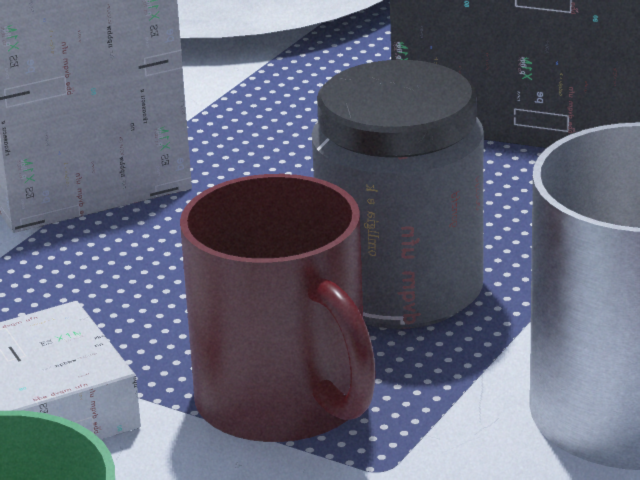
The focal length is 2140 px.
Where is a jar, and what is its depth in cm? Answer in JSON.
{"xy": [408, 184], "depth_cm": 92.1}
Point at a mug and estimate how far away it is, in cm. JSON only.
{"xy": [276, 307], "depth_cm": 85.9}
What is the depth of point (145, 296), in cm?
99.7
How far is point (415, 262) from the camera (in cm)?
94.1
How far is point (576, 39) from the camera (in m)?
1.07
